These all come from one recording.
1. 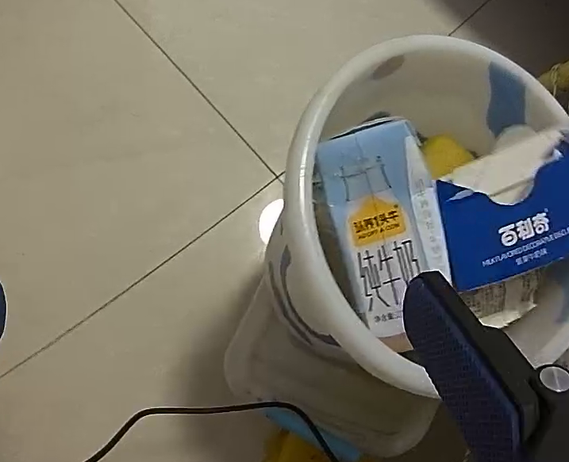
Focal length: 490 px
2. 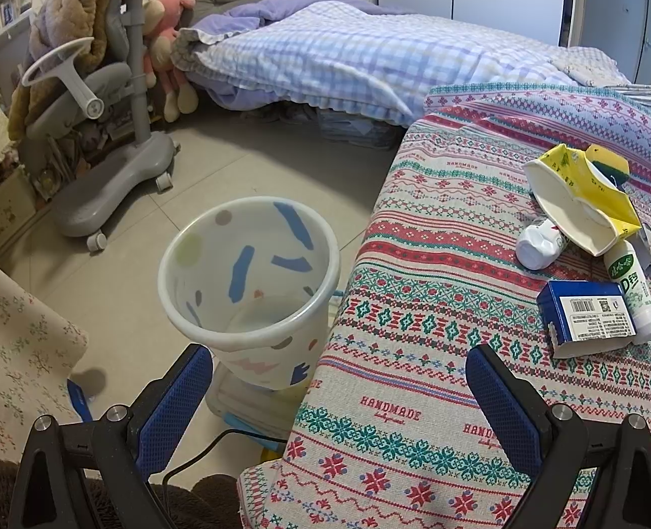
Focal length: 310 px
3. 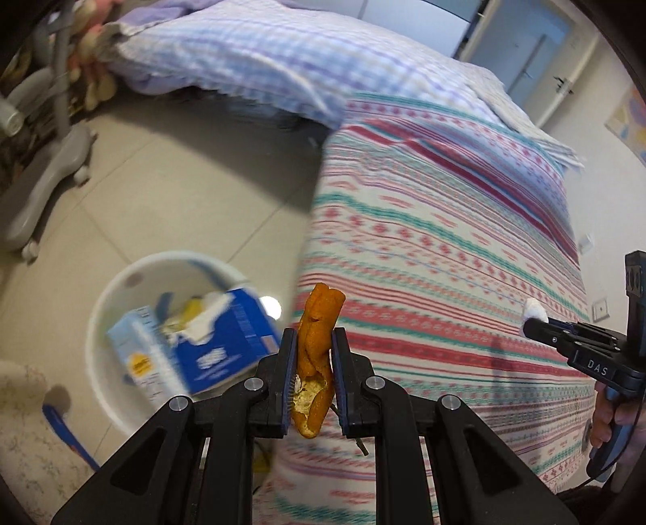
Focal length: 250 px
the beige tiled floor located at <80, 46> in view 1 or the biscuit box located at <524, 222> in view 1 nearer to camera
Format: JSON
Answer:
{"answer": "biscuit box"}
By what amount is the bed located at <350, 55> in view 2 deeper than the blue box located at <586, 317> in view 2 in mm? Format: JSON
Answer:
{"answer_mm": 418}
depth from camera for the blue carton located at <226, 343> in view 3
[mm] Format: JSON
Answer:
{"answer_mm": 176}
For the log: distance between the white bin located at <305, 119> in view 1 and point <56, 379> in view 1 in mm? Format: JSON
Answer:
{"answer_mm": 372}
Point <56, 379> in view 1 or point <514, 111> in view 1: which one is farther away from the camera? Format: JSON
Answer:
{"answer": "point <56, 379> in view 1"}
